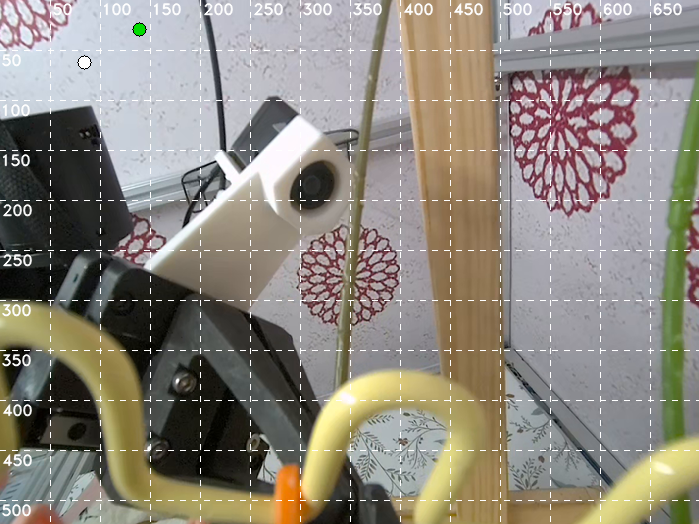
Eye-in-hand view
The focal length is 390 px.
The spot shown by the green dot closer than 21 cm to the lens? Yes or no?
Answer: No.
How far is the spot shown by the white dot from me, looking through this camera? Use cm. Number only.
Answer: 47.7
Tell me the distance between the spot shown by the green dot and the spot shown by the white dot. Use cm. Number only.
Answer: 8.0
